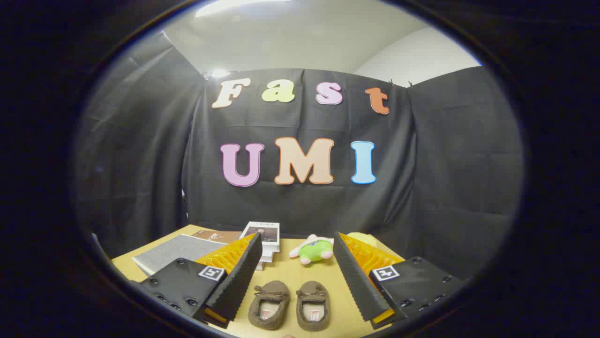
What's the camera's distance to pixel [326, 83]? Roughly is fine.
Roughly 38 inches.

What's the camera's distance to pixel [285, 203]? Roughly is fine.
Roughly 37 inches.

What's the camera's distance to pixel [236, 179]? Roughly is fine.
Roughly 37 inches.

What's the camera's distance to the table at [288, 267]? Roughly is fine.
Roughly 19 inches.

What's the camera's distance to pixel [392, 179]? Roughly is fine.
Roughly 36 inches.

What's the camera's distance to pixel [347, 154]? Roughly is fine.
Roughly 38 inches.

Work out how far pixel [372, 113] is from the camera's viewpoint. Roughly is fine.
Roughly 38 inches.

